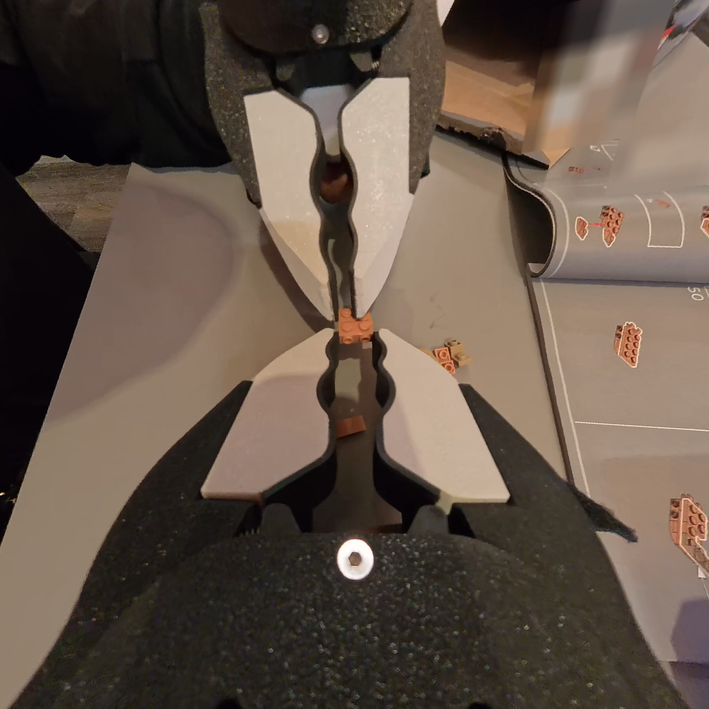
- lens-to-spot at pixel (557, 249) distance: 16.7 cm
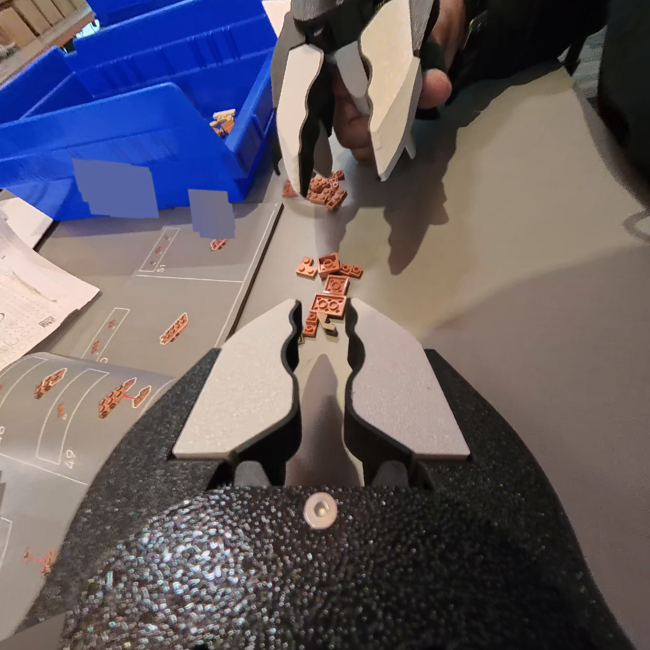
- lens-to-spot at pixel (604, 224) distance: 17.7 cm
